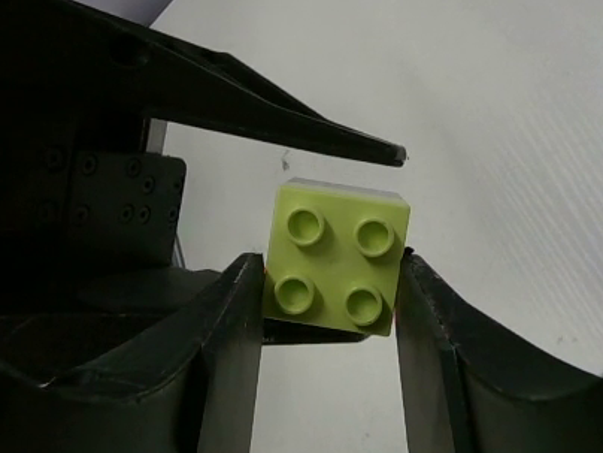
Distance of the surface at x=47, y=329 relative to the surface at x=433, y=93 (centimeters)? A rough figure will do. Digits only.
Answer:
32
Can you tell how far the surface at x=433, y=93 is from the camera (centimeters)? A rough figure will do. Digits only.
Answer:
40
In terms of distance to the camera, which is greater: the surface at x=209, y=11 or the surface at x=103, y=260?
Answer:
surface at x=209, y=11
